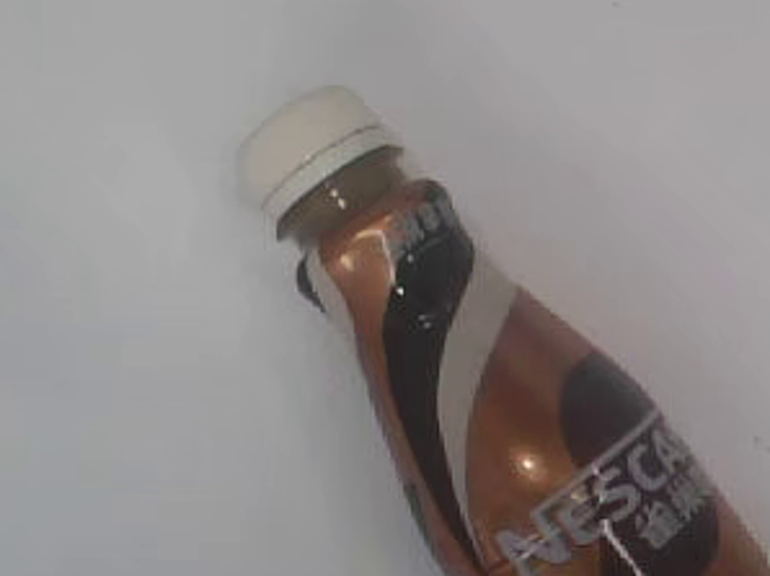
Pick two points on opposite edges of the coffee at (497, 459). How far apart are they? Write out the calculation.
Real size ≈ 5.3 cm
Edge pixels: (415, 518), (623, 369)
Size in the image = √((623 − 415)² + (518 − 369)²) = 256 px
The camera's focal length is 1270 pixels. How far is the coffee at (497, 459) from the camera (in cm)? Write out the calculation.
Distance = focal length × real size ÷ size in the image = 1270 × 5.3 ÷ 256 = 26.3 cm
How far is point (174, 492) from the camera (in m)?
0.297
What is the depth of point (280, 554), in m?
0.297
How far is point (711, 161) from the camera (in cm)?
30.2
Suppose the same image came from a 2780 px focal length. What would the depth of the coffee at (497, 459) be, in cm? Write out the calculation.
Distance = focal length × real size ÷ size in the image = 2780 × 5.3 ÷ 256 = 57.6 cm
